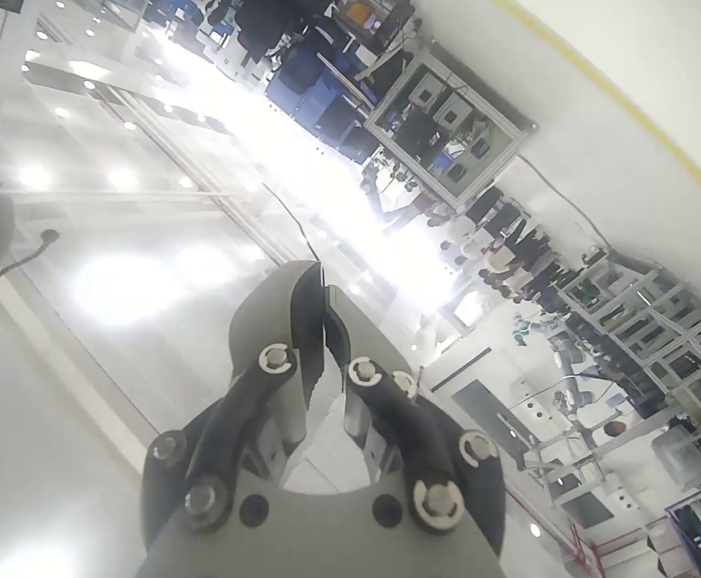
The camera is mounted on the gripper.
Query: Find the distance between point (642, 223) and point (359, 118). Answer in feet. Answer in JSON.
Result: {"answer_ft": 8.3}
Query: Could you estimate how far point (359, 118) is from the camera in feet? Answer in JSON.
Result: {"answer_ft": 9.9}
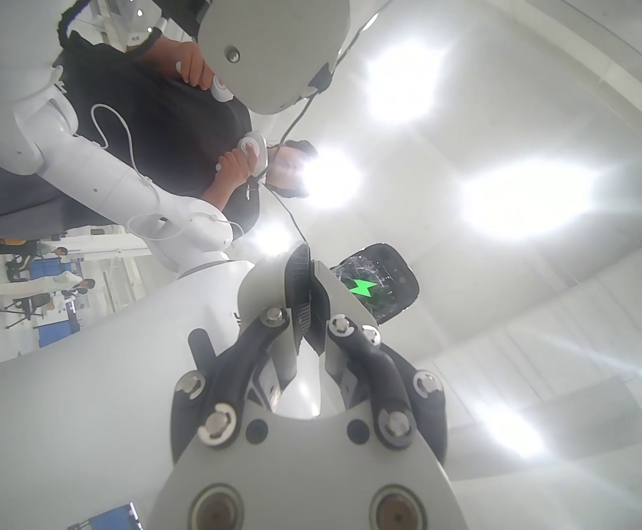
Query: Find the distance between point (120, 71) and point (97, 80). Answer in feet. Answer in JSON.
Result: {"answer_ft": 0.2}
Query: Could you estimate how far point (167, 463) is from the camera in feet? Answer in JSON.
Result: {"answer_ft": 0.7}
